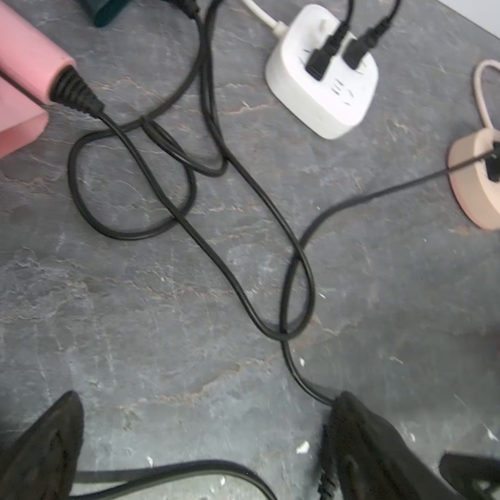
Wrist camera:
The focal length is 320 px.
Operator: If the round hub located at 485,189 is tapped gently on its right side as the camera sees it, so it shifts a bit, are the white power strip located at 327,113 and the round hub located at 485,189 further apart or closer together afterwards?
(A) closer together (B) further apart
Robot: A
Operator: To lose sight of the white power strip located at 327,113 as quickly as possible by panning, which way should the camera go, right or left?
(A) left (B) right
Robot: A
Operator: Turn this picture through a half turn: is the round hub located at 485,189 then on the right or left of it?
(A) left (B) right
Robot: A
